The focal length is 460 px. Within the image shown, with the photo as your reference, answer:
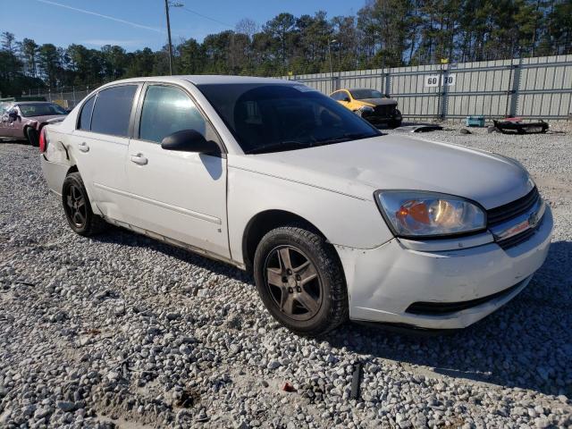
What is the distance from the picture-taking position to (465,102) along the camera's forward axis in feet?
68.4

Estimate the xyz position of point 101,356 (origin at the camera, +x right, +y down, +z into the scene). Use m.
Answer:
(-1.12, 0.86, 2.78)

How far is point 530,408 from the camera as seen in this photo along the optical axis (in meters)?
2.24

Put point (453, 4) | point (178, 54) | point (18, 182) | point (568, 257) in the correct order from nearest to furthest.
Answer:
point (568, 257) < point (18, 182) < point (453, 4) < point (178, 54)

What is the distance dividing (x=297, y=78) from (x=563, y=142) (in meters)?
18.1

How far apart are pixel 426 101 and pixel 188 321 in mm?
21085

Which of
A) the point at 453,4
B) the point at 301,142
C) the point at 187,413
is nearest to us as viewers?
the point at 187,413

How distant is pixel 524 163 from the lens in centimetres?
908

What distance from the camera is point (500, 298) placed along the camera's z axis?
2607 millimetres

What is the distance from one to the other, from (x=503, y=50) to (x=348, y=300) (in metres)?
38.0

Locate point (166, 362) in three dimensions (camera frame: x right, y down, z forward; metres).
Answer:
(-0.70, 0.87, 2.69)

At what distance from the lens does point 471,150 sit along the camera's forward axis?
3.46m

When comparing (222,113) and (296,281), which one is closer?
(296,281)

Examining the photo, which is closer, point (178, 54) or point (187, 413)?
point (187, 413)

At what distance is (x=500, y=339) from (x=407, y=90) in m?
21.5

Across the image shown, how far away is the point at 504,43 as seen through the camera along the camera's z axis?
4222 cm

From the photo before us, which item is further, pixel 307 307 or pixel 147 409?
pixel 307 307

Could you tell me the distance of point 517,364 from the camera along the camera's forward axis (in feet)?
8.55

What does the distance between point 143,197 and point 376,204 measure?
86.2 inches

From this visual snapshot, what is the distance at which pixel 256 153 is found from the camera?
3113mm

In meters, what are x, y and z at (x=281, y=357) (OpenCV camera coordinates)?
(-0.03, 0.86, 2.75)

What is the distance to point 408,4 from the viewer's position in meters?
48.3

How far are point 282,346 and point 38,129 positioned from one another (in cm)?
1415
